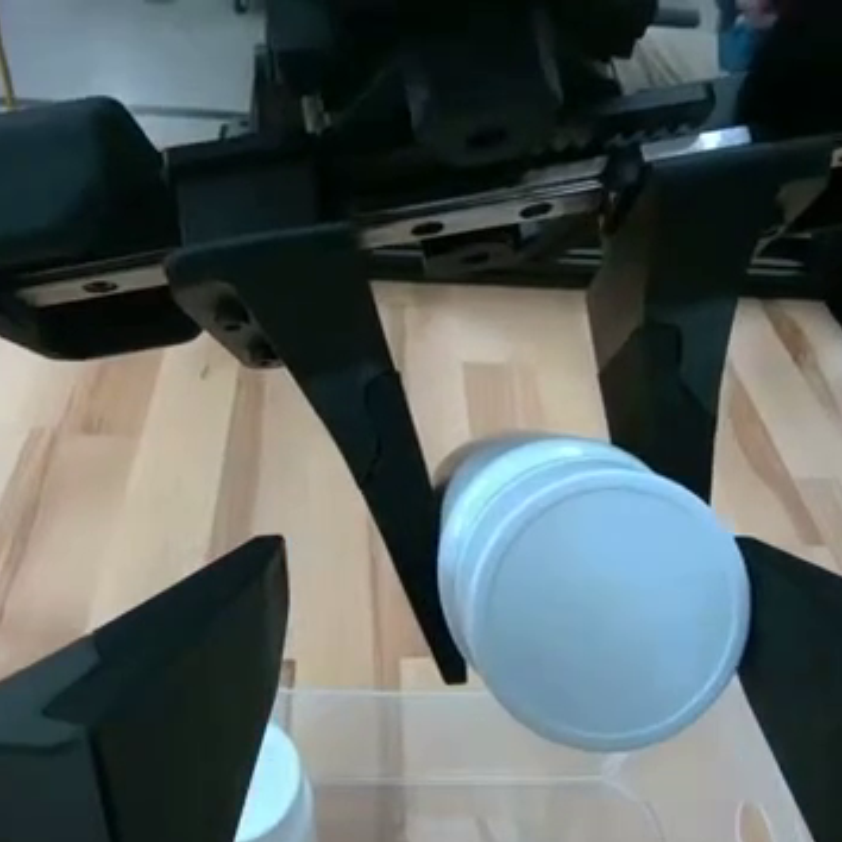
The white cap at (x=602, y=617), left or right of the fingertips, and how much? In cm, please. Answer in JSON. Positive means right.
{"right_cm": 1}

